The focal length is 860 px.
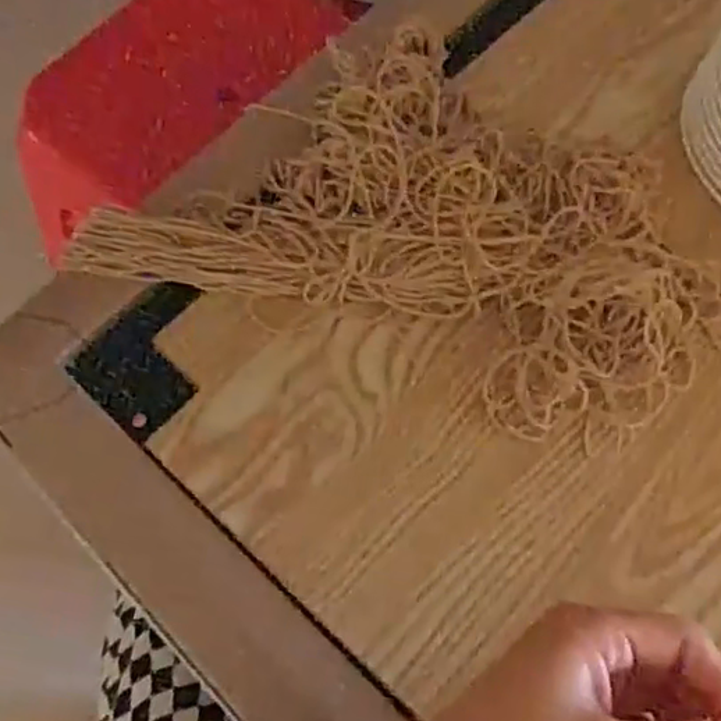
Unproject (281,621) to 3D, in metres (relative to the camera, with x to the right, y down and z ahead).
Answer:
(-0.039, 0.129, 0.426)

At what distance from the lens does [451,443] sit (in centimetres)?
45.8

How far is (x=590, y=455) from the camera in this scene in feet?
1.490

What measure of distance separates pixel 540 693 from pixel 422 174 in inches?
11.22

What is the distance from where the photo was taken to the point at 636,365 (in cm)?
47.0

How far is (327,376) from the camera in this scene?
1.525ft

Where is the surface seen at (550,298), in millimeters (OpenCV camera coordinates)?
(103, -34, 463)

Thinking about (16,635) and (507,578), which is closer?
(507,578)

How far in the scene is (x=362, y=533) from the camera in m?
0.441

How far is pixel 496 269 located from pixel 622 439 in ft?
0.373

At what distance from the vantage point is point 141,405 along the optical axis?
461mm

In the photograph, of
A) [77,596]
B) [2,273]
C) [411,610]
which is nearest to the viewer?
[411,610]

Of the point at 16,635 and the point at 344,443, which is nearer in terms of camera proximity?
the point at 344,443

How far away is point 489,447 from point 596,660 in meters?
0.172

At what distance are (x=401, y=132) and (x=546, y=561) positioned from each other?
0.245 m

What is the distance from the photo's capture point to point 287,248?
18.81 inches

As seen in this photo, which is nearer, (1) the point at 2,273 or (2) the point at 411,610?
(2) the point at 411,610

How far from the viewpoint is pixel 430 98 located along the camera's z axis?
1.637 feet

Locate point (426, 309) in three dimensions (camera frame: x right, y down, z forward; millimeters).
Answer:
(37, -28, 474)

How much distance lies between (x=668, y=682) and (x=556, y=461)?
0.556 ft

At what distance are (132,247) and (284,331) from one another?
98mm

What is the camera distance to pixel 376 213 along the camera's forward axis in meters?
0.474

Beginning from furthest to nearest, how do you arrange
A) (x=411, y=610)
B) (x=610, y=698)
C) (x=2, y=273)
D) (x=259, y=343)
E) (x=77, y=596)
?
(x=77, y=596), (x=2, y=273), (x=259, y=343), (x=411, y=610), (x=610, y=698)
